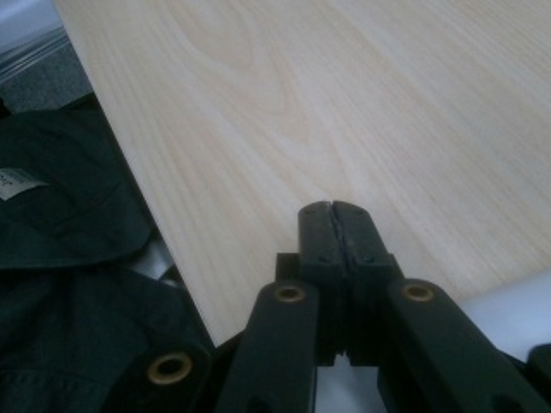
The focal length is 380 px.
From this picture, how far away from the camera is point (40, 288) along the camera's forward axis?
0.620 feet

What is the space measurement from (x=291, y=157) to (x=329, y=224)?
5.6 centimetres

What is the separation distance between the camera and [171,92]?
0.166 metres

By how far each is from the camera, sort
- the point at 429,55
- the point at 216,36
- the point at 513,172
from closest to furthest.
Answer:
the point at 513,172 → the point at 429,55 → the point at 216,36

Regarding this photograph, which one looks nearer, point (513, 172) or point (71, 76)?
point (513, 172)

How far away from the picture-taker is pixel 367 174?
0.440 feet

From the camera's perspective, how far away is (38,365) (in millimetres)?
184

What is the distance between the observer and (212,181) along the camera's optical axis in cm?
14.6

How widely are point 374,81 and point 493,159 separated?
0.054m

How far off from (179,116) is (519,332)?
141 mm

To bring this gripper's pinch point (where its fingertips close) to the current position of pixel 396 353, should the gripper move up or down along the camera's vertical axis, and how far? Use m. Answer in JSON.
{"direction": "down", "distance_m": 0.020}

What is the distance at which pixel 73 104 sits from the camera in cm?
41.2

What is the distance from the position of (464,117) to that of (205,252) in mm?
106

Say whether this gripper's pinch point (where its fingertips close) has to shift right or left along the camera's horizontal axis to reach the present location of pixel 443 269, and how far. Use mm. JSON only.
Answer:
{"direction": "right", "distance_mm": 39}

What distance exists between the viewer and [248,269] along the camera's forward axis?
0.130m

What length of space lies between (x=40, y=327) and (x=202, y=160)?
121mm

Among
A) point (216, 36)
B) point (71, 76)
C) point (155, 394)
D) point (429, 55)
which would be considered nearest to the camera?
point (155, 394)

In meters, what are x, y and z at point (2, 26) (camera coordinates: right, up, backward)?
(-0.808, 0.535, -1.149)

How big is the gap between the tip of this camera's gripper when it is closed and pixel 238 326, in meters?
0.044

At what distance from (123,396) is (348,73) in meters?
0.138

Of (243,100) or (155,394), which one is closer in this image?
(155,394)

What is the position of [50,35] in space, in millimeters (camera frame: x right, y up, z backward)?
(-645, 494, -1106)

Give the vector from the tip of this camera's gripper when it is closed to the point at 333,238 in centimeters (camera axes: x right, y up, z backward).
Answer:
(-0.2, -0.1, 2.6)

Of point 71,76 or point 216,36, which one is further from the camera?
point 71,76

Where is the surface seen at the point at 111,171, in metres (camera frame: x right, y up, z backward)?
(-0.114, 0.025, -0.266)

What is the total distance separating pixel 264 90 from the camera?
0.157 m

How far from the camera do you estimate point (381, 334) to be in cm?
7.3
